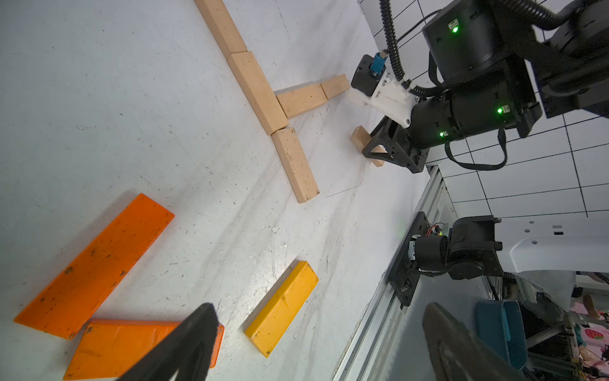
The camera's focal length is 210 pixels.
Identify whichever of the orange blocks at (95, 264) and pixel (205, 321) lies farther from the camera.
The orange blocks at (95, 264).
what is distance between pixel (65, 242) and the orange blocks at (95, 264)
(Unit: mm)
About 26 millimeters.
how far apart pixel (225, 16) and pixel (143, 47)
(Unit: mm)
About 92 millimeters.
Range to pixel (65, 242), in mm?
About 143 millimeters.
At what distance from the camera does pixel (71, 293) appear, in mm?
About 132 millimeters.
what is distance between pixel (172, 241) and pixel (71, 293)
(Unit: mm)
About 60 millimeters.
